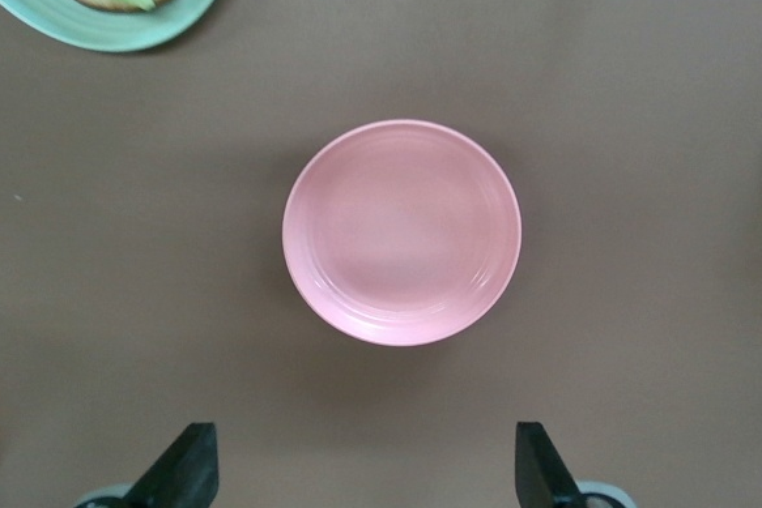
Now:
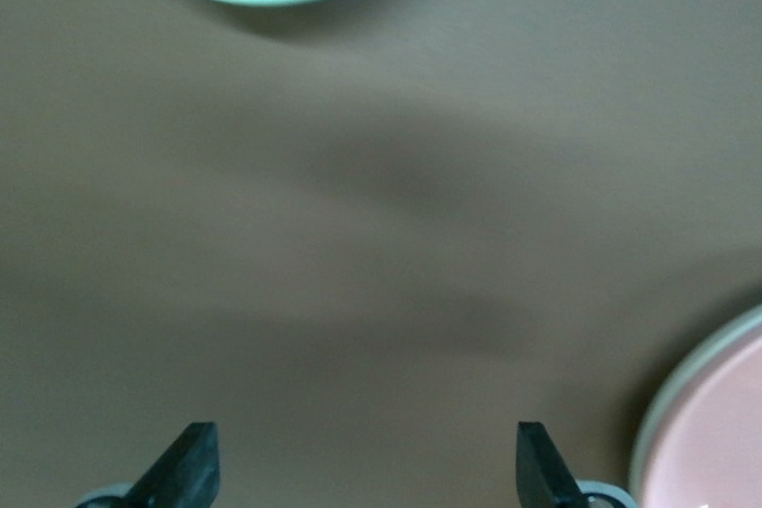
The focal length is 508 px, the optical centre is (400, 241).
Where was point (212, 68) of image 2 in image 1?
[553, 11]
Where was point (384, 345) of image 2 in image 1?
[660, 147]
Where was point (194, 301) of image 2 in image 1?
[551, 149]
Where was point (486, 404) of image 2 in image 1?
[722, 169]
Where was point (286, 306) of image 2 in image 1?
[603, 137]
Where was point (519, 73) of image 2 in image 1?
out of view
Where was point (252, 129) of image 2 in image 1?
[577, 39]
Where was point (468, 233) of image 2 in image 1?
[699, 65]
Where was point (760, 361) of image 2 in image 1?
out of view
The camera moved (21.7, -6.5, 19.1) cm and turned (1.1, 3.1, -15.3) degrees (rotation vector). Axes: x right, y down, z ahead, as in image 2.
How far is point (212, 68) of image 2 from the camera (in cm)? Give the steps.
In image 1: (553, 11)
Lens distortion: small
Corrected for the turn = (553, 11) rotated by (-1.1, -3.1, 15.3) degrees = (575, 70)
Disparity in x = 575 - 212 = 363 px
Pixels from centre = 575 - 400 = 175 px
Depth = (focal length × move right - pixels from centre × move ahead) / disparity = (508 × 21.7 - 175 × 19.1) / 363 = (11023.6 - 3342.5) / 363 = 7681.1 / 363 = 21.2 cm
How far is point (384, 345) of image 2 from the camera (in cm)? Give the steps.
In image 1: (660, 147)
Lens distortion: small
Corrected for the turn = (660, 147) rotated by (-1.1, -3.1, 15.3) degrees = (640, 225)
Disparity in x = 640 - 384 = 256 px
Pixels from centre = 640 - 400 = 240 px
Depth = (focal length × move right - pixels from centre × move ahead) / disparity = (508 × 21.7 - 240 × 19.1) / 256 = (11023.6 - 4584) / 256 = 6439.6 / 256 = 25.2 cm
